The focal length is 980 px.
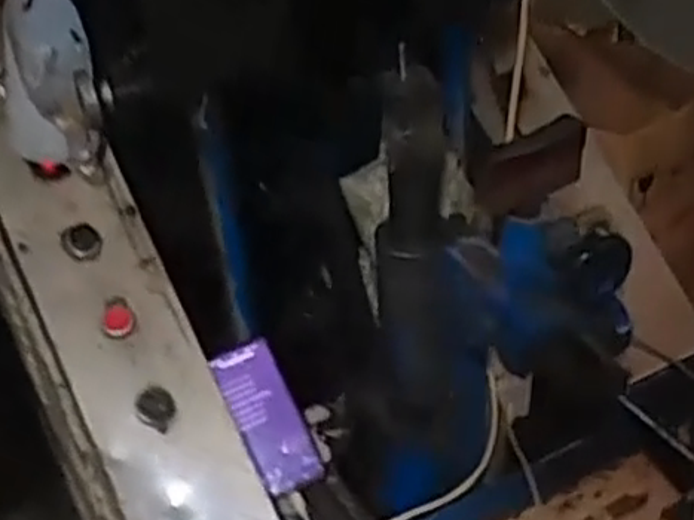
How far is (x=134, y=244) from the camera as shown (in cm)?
96.6

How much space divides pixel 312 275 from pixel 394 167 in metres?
0.366

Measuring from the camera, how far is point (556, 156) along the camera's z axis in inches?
27.19

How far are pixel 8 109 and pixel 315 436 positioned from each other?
445 millimetres

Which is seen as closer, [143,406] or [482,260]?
[482,260]

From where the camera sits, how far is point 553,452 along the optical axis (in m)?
1.061

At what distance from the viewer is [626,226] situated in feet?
3.638

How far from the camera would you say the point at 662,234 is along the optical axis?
154.4 cm

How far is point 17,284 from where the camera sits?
37.69 inches

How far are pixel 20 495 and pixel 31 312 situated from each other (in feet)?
2.978

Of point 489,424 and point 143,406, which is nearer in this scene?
point 143,406

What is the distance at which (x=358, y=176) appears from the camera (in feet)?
3.422

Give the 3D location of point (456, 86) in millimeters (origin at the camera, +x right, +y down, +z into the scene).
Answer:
(124, -194, 1104)

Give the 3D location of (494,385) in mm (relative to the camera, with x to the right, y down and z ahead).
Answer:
(155, 132, 1025)

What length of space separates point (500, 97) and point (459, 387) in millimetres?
347

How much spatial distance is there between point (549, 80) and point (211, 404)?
1.845 feet

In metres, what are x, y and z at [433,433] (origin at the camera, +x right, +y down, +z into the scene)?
(0.094, 0.189, 1.061)

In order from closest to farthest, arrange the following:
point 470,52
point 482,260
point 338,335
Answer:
1. point 482,260
2. point 470,52
3. point 338,335

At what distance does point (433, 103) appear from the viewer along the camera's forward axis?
2.727 ft

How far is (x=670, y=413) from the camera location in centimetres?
111.5

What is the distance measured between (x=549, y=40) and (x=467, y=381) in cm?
81.9

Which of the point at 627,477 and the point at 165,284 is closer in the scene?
the point at 165,284

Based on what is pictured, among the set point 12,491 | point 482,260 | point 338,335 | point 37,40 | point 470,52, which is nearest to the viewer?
point 482,260
